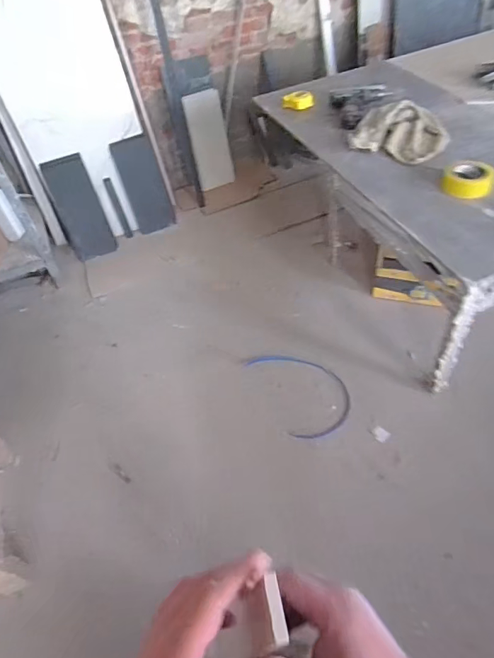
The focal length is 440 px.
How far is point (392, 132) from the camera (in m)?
1.36
